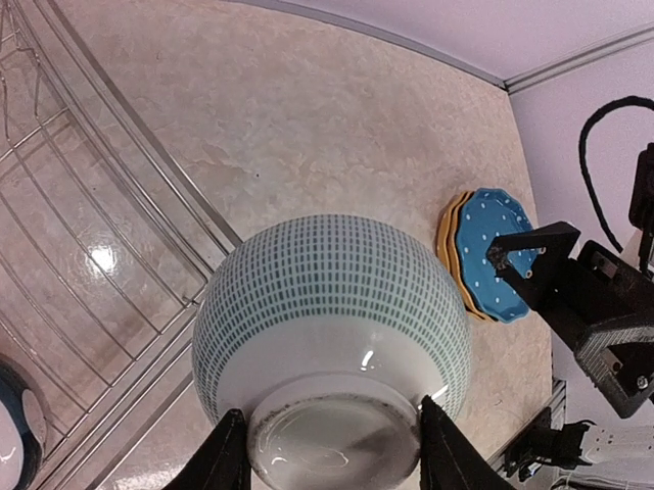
[INFO] estimated 3D distance, point (67, 119) to point (262, 201) (millimeters): 203
[INFO] estimated 3D distance, point (61, 66) to point (405, 319) (millimeters): 358
[INFO] estimated 3D distance, point (192, 178) to point (307, 54) (millimeters): 217
[INFO] point (262, 201) vs point (117, 136) nearer: point (117, 136)
[INFO] point (307, 54) z distance from camera (millimeters): 398
[INFO] point (192, 178) camera distance (millimeters): 309
[INFO] point (67, 119) depth from viewpoint (millimeters): 247
